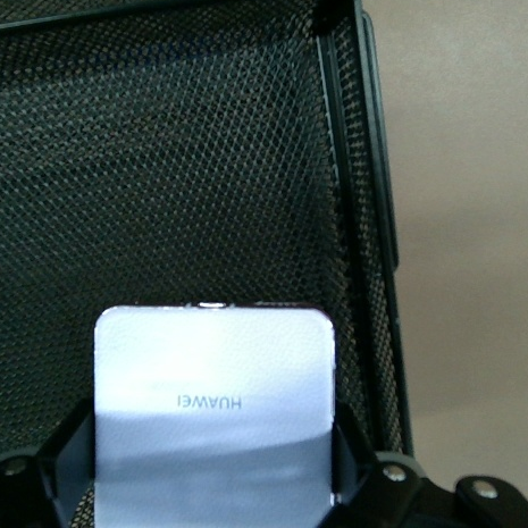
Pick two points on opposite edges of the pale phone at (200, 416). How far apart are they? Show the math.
True size ≈ 7.3 cm
Edges: (94, 416), (335, 416)
Size in pixels = 335 − 94 = 241 px
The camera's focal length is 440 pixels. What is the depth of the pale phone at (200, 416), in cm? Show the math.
Depth = focal length × true size ÷ size in pixels = 440 × 7.3 ÷ 241 = 13.3 cm
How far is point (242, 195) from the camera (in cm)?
27.6
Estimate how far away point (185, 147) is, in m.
0.269
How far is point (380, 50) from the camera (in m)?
0.271
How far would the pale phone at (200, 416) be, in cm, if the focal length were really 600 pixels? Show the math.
Depth = focal length × true size ÷ size in pixels = 600 × 7.3 ÷ 241 = 18.2 cm
